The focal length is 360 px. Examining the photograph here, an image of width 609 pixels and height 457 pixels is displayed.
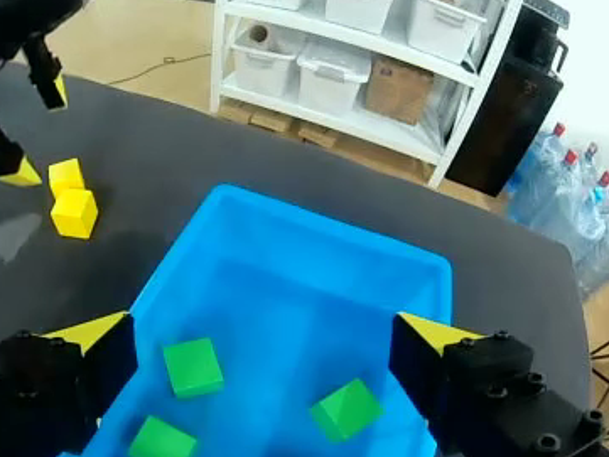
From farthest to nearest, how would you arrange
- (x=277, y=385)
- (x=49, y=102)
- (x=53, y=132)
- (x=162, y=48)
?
1. (x=162, y=48)
2. (x=53, y=132)
3. (x=49, y=102)
4. (x=277, y=385)

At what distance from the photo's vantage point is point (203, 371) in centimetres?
20.3

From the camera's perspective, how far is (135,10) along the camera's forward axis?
7.659 feet

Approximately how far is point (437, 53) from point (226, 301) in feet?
4.180

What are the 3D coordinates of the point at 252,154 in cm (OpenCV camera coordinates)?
(-5.6, -7.9, 37.3)

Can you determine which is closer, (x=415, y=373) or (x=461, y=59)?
(x=415, y=373)

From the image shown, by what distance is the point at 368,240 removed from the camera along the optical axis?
9.21 inches

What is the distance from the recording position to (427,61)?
115.1cm

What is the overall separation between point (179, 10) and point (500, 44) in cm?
251.4

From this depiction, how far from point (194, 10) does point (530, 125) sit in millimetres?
2602

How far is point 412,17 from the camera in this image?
3.589ft

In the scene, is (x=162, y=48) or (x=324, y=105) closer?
(x=324, y=105)

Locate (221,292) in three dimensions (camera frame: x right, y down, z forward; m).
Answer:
(-0.061, 0.049, 0.259)

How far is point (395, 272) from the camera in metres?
0.242

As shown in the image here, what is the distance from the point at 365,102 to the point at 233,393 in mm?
1494

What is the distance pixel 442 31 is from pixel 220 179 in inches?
45.57

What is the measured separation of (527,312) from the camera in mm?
308

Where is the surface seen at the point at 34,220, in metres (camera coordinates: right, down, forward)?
(-0.248, -0.002, 0.262)

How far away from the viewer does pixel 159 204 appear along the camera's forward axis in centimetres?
30.5

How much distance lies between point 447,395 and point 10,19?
255mm

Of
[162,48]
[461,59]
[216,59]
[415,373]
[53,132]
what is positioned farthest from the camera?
[162,48]

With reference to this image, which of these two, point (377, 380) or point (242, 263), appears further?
point (242, 263)

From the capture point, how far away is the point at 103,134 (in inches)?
13.80
